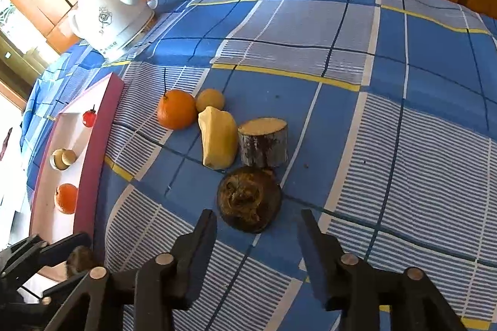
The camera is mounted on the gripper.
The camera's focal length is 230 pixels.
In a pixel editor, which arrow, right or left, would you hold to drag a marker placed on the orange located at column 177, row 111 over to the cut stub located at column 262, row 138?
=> right
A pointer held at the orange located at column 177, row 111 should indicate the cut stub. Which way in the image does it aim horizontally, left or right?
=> right
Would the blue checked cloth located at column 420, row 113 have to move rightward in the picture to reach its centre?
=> no
